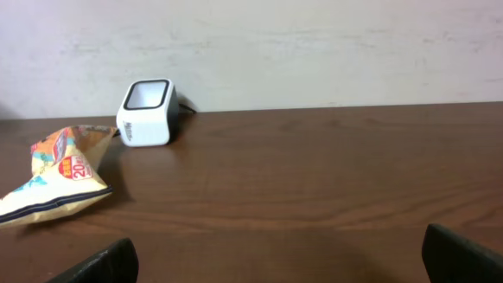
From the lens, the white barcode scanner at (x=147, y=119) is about 47.0 cm away.
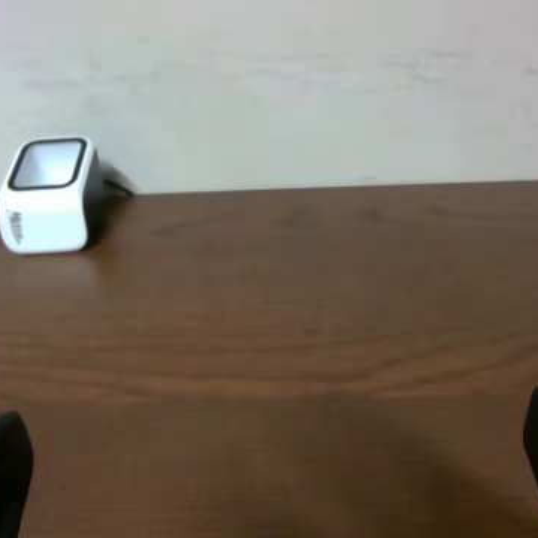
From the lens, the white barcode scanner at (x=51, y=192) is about 47.3 cm away.
